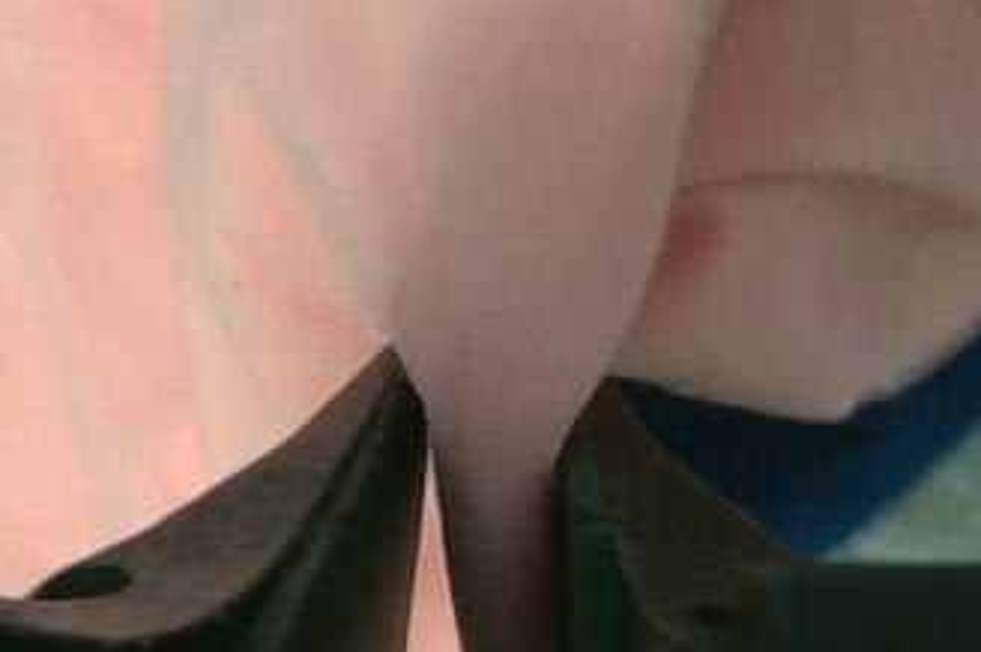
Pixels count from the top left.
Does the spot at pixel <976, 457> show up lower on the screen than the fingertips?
Yes.

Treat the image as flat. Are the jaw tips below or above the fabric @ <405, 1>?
Below.

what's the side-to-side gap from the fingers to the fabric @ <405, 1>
9 millimetres left.

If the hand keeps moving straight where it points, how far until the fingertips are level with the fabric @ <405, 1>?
30 millimetres.

